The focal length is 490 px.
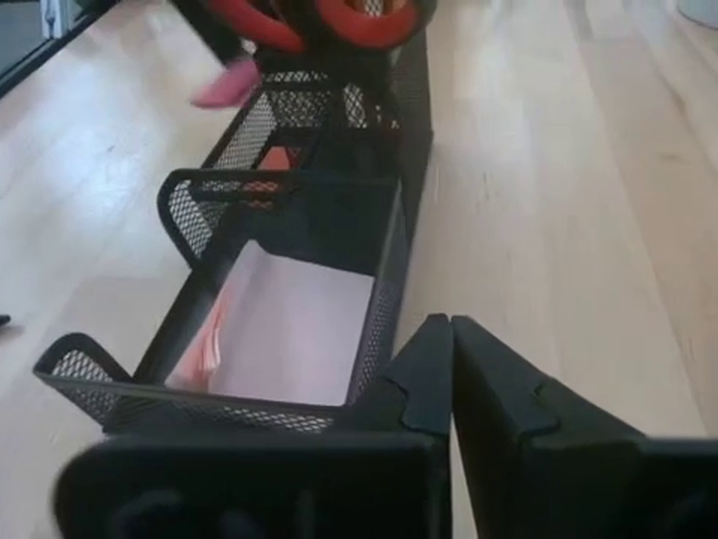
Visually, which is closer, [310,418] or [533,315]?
[310,418]

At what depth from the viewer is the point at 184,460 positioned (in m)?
0.036

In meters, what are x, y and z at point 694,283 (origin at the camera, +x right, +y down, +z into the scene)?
(0.148, 0.006, 0.202)

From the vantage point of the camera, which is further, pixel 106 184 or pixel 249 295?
pixel 106 184

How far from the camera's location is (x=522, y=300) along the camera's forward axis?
0.211 meters

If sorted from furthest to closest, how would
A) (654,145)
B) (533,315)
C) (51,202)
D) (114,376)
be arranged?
(51,202)
(654,145)
(533,315)
(114,376)

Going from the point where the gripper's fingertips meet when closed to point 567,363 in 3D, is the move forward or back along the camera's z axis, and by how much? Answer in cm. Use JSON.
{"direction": "forward", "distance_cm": 7.9}

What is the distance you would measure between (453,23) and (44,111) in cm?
33.7

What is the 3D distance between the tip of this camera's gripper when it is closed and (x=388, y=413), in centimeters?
4.6

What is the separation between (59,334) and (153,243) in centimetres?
6.3

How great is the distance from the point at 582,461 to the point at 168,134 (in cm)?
35.8

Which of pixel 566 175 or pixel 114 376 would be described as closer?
pixel 114 376

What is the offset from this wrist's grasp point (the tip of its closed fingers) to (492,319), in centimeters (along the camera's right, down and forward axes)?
(3.8, 0.3, 9.9)

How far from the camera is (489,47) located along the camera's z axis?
0.374 metres

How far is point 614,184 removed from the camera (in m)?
0.252

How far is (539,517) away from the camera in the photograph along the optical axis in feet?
0.191

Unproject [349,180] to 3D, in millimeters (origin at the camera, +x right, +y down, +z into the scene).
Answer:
(-4, -37, 205)

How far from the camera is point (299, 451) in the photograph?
36 millimetres

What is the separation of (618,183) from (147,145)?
299 millimetres

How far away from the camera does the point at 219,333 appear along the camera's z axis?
0.630ft

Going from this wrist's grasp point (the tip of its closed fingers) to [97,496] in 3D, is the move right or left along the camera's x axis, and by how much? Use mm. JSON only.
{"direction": "left", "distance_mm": 40}

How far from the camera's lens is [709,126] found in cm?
27.3

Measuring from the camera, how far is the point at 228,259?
0.247 metres

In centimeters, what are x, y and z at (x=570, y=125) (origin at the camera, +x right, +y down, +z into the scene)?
(13.2, -9.0, 29.3)

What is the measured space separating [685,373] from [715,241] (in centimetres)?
7.9

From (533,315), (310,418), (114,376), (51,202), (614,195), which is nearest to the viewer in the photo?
(310,418)

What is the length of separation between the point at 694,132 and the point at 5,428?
0.374m
